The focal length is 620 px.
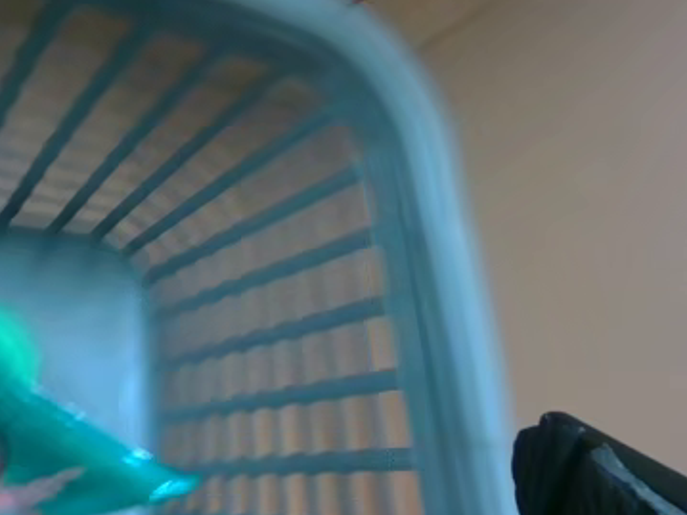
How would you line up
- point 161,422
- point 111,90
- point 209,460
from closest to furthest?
point 111,90 < point 209,460 < point 161,422

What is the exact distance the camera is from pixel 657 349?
49.6 cm

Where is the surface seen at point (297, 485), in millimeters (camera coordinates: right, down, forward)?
(-24, 116, 322)

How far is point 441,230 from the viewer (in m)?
0.289

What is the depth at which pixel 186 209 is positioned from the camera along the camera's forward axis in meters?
0.376

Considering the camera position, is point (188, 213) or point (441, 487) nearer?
point (441, 487)

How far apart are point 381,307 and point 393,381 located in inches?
1.38

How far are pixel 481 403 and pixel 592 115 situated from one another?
0.341m

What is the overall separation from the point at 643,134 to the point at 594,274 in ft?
0.369

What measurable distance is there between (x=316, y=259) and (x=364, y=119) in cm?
7.9

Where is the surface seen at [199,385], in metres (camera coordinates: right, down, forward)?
(-0.090, 0.080, 0.383)

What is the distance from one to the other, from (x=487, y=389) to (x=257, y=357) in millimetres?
134

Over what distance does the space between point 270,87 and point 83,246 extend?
195 millimetres

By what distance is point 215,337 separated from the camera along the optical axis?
1.244 feet

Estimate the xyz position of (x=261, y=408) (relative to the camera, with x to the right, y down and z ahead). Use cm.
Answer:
(-4.7, 8.4, 34.7)

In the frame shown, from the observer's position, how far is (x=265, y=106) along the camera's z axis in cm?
30.7

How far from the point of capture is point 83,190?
0.344 meters

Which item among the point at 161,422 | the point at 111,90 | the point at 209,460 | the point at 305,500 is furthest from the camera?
the point at 161,422

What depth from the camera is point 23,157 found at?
300 mm

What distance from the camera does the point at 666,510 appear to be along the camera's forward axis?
0.075 metres

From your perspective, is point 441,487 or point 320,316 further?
point 320,316

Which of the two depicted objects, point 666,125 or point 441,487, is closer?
point 441,487

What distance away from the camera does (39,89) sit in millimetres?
259
